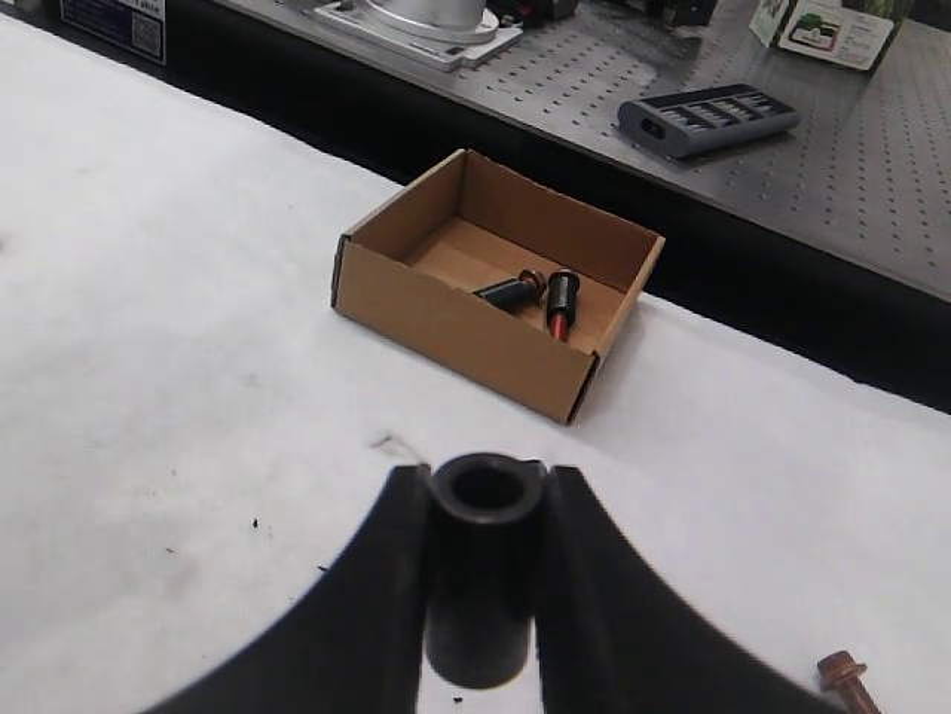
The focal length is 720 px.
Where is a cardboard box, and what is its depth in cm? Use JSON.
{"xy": [470, 223], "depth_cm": 52.3}
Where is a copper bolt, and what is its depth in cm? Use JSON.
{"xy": [840, 670], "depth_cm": 29.5}
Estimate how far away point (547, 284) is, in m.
0.468
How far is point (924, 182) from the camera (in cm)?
66.6
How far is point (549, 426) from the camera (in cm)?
38.3
